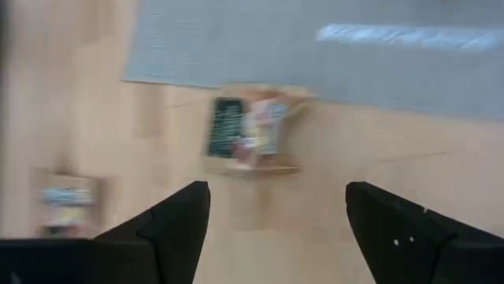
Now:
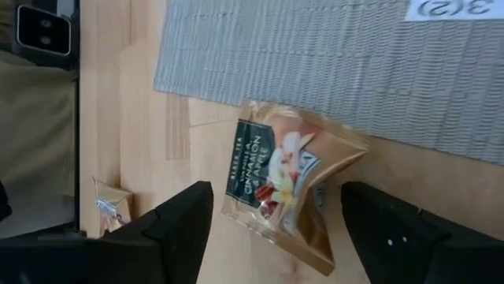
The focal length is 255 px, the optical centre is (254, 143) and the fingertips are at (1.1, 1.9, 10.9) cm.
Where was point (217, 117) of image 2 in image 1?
[194, 98]
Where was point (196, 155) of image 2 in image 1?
[173, 131]
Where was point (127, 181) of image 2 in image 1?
[82, 168]
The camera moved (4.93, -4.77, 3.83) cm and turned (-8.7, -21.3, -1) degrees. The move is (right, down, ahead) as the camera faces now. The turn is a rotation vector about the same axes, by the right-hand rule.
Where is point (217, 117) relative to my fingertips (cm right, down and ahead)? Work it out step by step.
Match in image 1: (194, 98)
Lens distortion: small
With the camera's turn undone = (194, 98) rotated by (8.7, 21.3, 1) degrees = (291, 57)
Parallax in x = 291 - 217 = 74 px
Pixels from centre = 291 - 254 = 37 px
Depth = (focal length * move right - pixels from centre * move ahead) / parallax = (255 * 4.93 - 37 * 3.83) / 74 = (1257.15 - 141.71) / 74 = 1115.44 / 74 = 15.1 cm
Right of the camera = (x - centre x) * depth / focal length = (217 - 254) * 15.1 / 255 = -2.2 cm
Down from the camera = (y - centre y) * depth / focal length = (117 - 143) * 15.1 / 255 = -1.5 cm
Offset = (right, down, depth) - fingertips = (-2.2, -1.5, 15.1) - (1.1, 1.9, 10.9) = (-3.3, -3.4, 4.2) cm
Between the fingers? no
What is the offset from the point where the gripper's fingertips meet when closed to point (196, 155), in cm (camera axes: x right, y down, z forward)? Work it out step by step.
Match in image 1: (173, 131)
Lens distortion: small
With the camera's turn undone = (173, 131) rotated by (8.7, 21.3, 1) degrees = (271, 92)
Parallax in x = 271 - 196 = 75 px
Pixels from centre = 271 - 254 = 17 px
Depth = (focal length * move right - pixels from centre * move ahead) / parallax = (255 * 4.93 - 17 * 3.83) / 75 = (1257.15 - 65.11) / 75 = 1192.04 / 75 = 15.9 cm
Right of the camera = (x - centre x) * depth / focal length = (196 - 254) * 15.9 / 255 = -3.6 cm
Down from the camera = (y - centre y) * depth / focal length = (155 - 143) * 15.9 / 255 = 0.7 cm
Offset = (right, down, depth) - fingertips = (-3.6, 0.7, 15.9) - (1.1, 1.9, 10.9) = (-4.7, -1.2, 5.0) cm
Between the fingers? no
